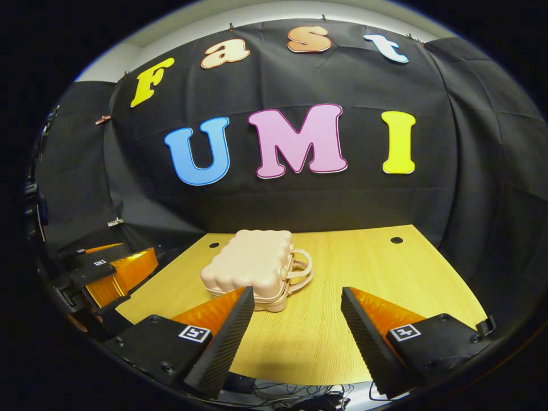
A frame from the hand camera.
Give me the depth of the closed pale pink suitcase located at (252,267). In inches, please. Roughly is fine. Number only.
17
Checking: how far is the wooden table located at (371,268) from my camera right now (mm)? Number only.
515
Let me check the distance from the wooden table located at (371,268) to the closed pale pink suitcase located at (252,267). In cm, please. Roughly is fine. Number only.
40
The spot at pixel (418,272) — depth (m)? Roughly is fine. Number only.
0.41
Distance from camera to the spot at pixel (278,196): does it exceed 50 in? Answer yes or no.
No
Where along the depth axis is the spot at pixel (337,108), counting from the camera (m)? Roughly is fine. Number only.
0.57
